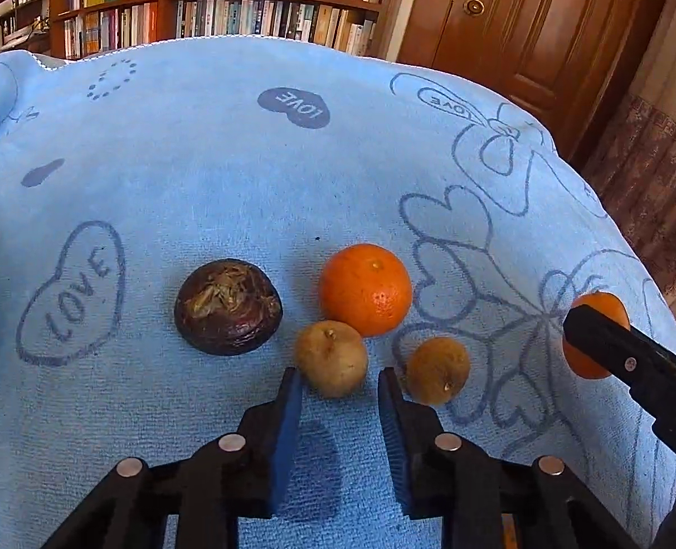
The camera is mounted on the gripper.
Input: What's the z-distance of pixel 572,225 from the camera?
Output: ~25.9 centimeters
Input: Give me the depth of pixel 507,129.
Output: ~36.6 centimeters
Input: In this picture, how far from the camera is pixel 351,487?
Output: ~10.4 centimeters
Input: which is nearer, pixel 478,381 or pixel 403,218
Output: pixel 478,381
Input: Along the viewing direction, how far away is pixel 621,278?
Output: ~23.2 centimeters
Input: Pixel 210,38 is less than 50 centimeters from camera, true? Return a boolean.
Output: true
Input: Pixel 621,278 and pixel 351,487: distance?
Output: ~29.2 centimeters
